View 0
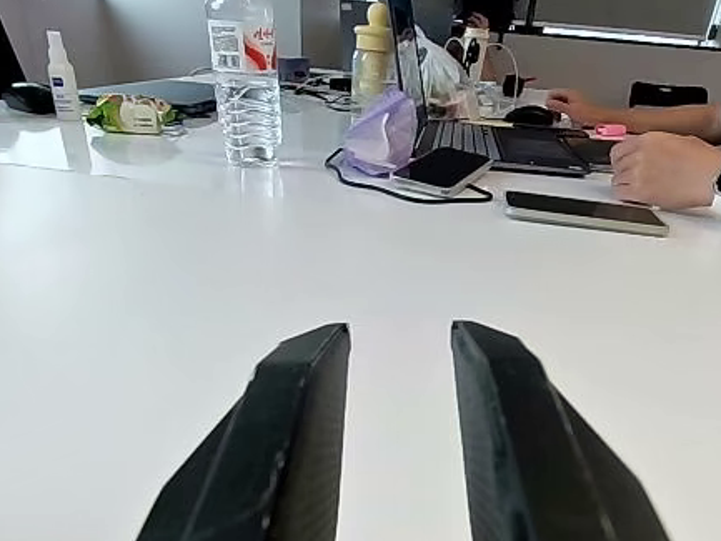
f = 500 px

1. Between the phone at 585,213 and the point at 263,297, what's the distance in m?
0.354
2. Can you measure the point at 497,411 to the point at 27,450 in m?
0.219
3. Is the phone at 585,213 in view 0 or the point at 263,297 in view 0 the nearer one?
point at 263,297 in view 0
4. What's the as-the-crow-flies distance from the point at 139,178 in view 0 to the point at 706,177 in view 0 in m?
0.609
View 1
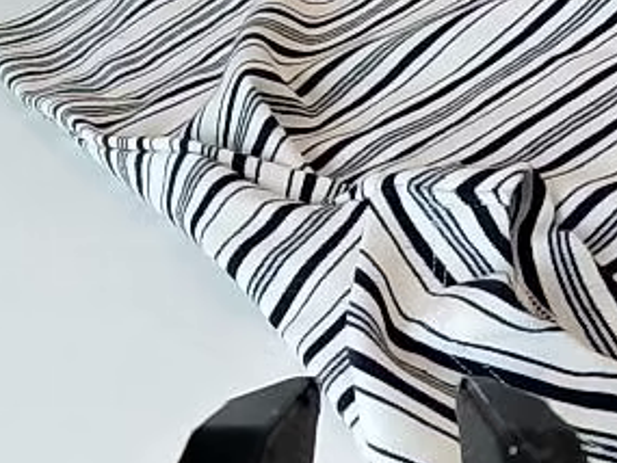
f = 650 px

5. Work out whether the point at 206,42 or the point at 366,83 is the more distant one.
point at 206,42
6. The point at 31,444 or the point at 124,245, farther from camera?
point at 124,245
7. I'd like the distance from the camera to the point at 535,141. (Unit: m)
0.210
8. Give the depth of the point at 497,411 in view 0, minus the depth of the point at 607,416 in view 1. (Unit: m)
-0.058
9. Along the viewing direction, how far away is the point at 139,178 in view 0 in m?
0.570
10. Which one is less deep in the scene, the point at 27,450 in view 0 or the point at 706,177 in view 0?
point at 27,450 in view 0
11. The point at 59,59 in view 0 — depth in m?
0.777
